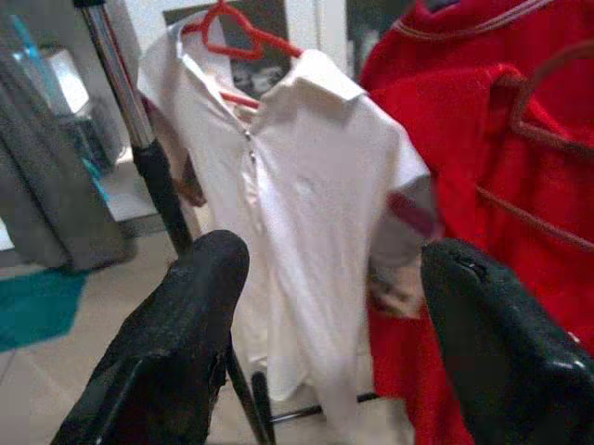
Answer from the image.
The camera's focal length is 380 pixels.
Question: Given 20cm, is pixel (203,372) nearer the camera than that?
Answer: Yes.

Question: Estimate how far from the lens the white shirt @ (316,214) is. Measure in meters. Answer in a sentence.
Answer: The white shirt @ (316,214) has a depth from the camera of 0.308m.

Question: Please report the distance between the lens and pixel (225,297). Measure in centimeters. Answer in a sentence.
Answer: Measured from the camera, pixel (225,297) is 8.1cm away.

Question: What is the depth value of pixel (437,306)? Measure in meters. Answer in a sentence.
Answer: Pixel (437,306) has a depth from the camera of 0.092m.

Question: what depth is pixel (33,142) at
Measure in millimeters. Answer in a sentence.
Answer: Relative to the camera, pixel (33,142) sits at a depth of 1003mm.

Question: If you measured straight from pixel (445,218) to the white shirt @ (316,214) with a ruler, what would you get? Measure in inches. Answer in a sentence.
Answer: The distance separating pixel (445,218) and the white shirt @ (316,214) is roughly 3.9in.

